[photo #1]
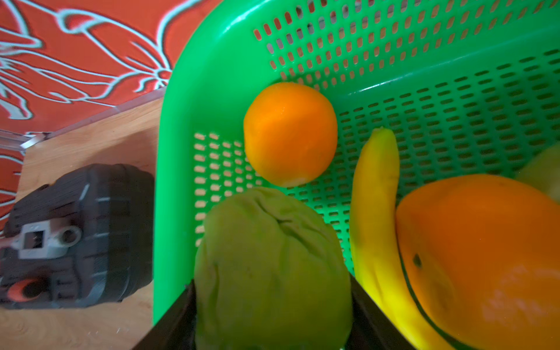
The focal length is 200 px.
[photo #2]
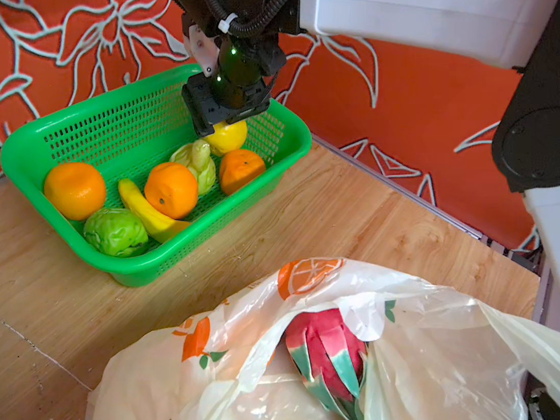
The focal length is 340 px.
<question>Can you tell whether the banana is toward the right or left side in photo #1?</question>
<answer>Right</answer>
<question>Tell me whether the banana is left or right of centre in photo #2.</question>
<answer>Left</answer>
